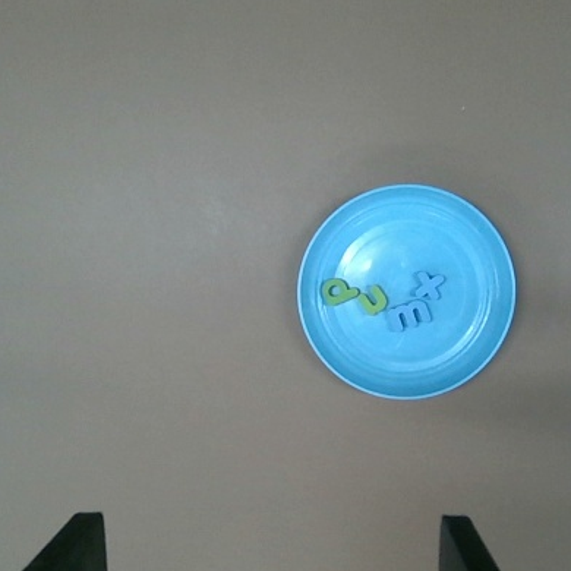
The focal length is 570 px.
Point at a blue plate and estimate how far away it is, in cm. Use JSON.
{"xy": [406, 289], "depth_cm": 54.5}
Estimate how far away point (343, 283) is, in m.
0.550
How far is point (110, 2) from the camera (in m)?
0.558
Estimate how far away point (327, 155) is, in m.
0.546
